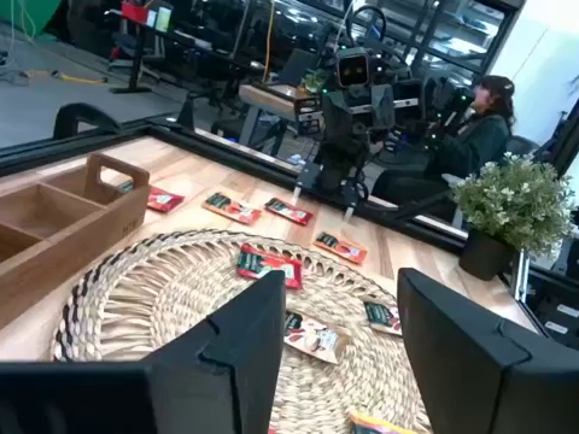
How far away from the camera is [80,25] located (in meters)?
4.389

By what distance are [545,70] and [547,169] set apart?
12.017ft

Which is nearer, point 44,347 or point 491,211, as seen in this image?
point 44,347

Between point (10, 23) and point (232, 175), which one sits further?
point (10, 23)

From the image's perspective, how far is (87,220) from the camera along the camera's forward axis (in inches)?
13.40

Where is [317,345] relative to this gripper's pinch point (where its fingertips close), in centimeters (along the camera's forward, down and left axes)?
(24.4, 9.6, -1.0)

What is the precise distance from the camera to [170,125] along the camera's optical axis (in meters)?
0.804

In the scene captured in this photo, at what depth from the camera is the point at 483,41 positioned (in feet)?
11.914

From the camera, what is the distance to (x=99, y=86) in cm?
405.3

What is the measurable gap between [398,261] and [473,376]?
0.566m

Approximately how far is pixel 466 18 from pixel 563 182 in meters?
3.777

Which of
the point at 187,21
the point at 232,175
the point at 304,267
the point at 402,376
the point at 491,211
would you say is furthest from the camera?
the point at 187,21

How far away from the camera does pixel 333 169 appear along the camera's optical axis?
727 mm

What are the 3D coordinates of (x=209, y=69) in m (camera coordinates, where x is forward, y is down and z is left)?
(4.021, -1.500, 0.811)

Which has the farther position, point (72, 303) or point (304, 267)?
point (304, 267)

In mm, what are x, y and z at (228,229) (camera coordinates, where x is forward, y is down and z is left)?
(519, 17, 79)

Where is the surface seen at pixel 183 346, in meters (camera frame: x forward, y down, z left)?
(0.066, 0.022, 0.018)

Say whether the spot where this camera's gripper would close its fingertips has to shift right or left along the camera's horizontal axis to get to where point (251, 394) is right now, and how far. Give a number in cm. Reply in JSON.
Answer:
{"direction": "left", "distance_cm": 2.2}

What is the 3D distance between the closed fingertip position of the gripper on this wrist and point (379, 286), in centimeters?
42.2

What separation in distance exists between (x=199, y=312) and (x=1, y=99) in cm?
356.9

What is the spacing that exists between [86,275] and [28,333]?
7.3 cm

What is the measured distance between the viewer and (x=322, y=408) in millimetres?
300

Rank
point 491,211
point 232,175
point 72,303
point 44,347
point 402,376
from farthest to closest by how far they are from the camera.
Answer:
point 232,175 > point 491,211 > point 402,376 > point 72,303 > point 44,347

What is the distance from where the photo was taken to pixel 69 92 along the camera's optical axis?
374.2 centimetres

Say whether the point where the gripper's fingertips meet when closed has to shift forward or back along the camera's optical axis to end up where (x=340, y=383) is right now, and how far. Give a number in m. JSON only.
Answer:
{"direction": "forward", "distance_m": 0.221}

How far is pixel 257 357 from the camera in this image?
0.240 feet

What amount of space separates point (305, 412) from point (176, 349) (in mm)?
260
